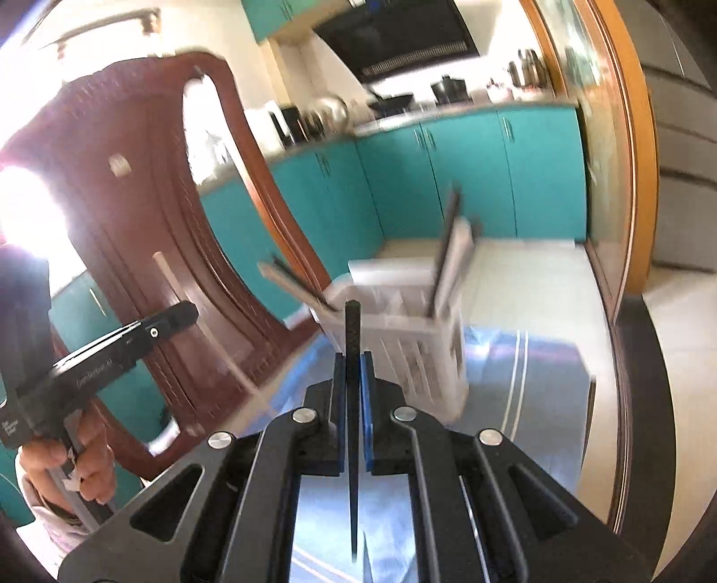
Range to point (302, 450)? Measure in m. Tell me briefly.
Point (302, 450) has a depth from the camera of 0.071 m.
I'd like the distance from the camera to point (504, 239). Measure in m. Tell me briefly.
Looking through the camera, point (504, 239) is about 1.373 m away.
Straight-line distance, point (403, 249) to point (504, 239)? Measure in m. Tell me briefly.
Point (504, 239) lies at a distance from point (403, 249) of about 0.622 m.
